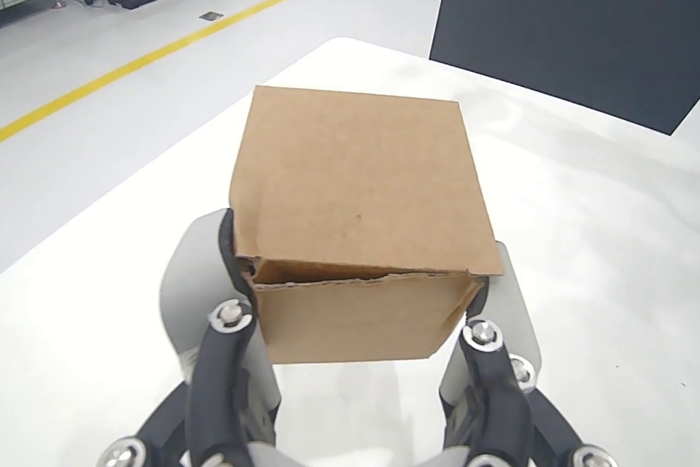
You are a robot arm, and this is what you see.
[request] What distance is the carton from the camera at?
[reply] 111 millimetres
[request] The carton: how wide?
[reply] 77 millimetres
